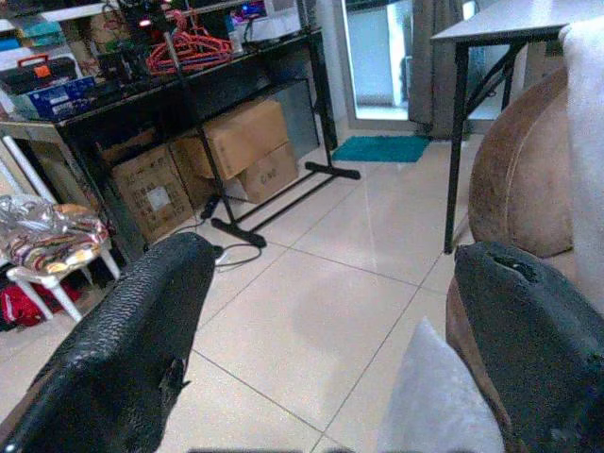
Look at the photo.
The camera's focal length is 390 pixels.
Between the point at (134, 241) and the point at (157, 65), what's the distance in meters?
0.67
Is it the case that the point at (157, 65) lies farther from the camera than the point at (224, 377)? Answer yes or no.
yes
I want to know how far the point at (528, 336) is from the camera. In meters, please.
0.07
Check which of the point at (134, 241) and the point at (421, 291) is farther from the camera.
point at (134, 241)
